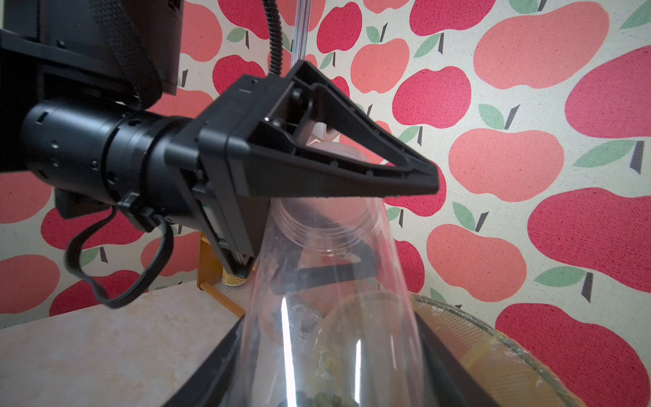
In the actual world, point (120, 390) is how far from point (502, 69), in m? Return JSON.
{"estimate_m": 0.936}
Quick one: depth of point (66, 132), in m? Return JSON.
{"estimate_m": 0.104}
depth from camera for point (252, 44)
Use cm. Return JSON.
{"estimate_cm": 74.3}
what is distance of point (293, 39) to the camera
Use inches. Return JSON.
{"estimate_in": 33.1}
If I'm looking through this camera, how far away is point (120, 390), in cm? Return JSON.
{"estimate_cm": 41.1}
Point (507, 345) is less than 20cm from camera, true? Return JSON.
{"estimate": false}
